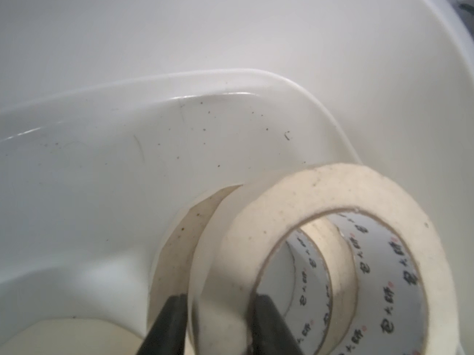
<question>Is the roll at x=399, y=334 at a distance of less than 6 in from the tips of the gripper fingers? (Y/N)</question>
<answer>Y</answer>
